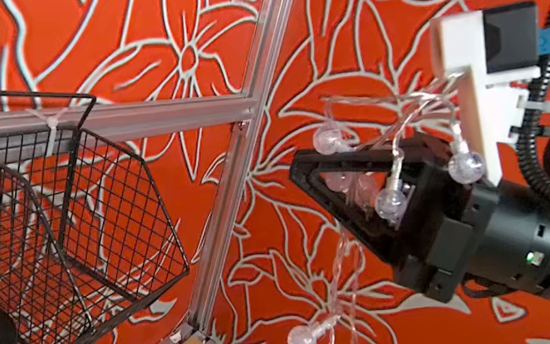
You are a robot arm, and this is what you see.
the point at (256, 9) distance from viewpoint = 69.9 cm
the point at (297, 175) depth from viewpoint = 29.9 cm
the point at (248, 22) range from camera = 69.2 cm
